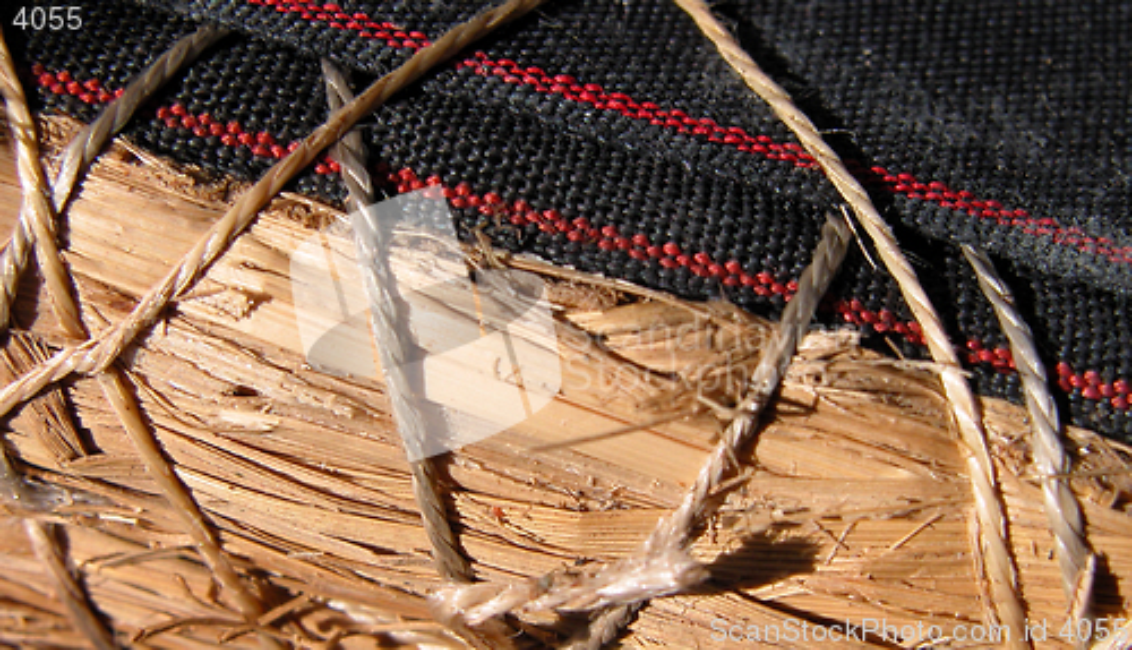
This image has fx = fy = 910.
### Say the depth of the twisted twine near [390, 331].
94 millimetres

